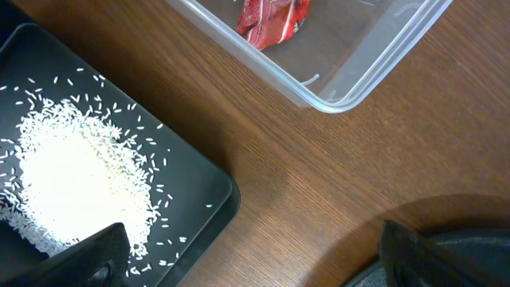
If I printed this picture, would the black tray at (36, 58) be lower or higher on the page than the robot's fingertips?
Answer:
In the picture, the black tray at (36, 58) appears higher than the robot's fingertips.
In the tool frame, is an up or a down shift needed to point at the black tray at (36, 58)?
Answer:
It's up in the gripper's frame.
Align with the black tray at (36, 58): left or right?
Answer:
Left, I think.
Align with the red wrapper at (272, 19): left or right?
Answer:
Right, I think.
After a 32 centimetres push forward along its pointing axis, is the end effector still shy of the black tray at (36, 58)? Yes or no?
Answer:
no
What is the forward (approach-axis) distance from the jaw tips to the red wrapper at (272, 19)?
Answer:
Around 6.7 inches to go.
